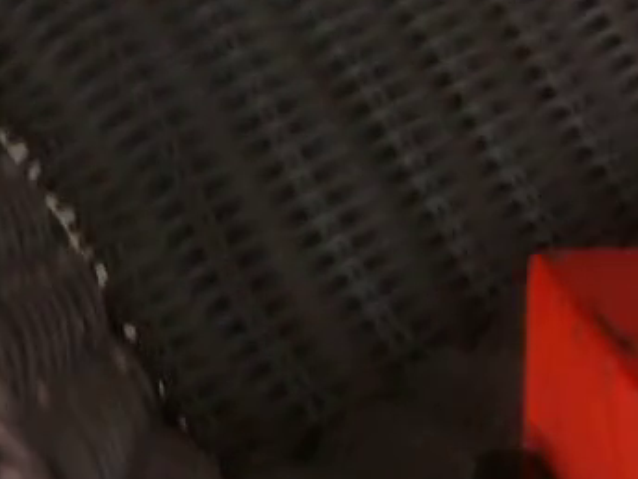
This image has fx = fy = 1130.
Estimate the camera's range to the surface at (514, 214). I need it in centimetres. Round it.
26 cm
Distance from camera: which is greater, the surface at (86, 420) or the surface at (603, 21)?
the surface at (603, 21)
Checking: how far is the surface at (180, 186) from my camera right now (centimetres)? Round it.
24 cm
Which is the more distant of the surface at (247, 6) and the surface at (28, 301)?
the surface at (247, 6)
